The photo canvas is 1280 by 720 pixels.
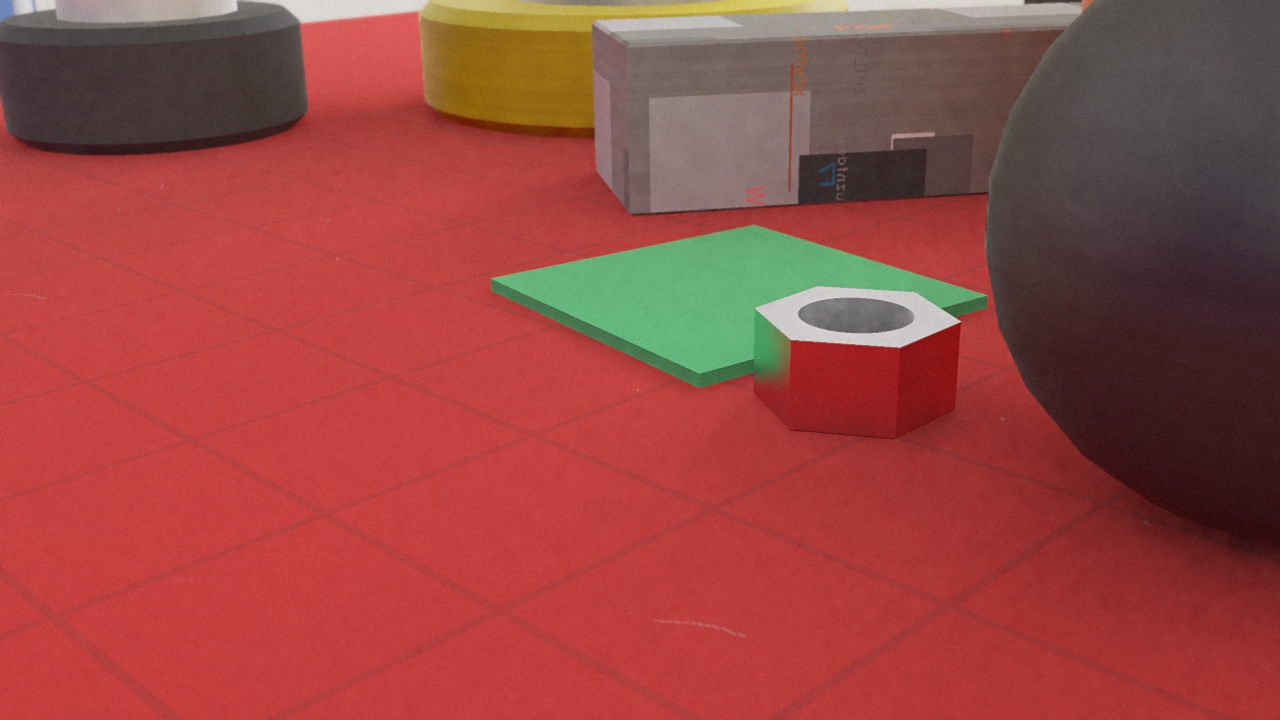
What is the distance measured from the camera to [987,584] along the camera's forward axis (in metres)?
0.152

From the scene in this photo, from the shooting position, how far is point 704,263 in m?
0.266

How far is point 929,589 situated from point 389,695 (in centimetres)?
5.9

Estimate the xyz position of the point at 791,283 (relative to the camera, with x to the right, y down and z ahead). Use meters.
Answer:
(0.028, -0.014, 0.252)

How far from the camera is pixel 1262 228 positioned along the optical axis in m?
0.126

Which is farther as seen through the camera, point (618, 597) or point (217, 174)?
point (217, 174)

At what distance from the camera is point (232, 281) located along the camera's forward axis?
0.879 ft

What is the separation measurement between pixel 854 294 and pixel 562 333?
53mm

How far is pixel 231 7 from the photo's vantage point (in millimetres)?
413

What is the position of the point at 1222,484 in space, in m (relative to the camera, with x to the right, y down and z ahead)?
(0.059, 0.013, 0.140)

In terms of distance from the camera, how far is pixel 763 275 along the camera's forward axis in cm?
25.7

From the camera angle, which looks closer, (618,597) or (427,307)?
(618,597)

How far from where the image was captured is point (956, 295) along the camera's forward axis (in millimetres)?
244

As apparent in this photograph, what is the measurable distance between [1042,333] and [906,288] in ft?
0.332

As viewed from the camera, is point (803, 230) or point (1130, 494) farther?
point (803, 230)

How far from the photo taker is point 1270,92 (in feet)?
0.414

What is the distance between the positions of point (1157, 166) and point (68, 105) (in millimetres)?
328
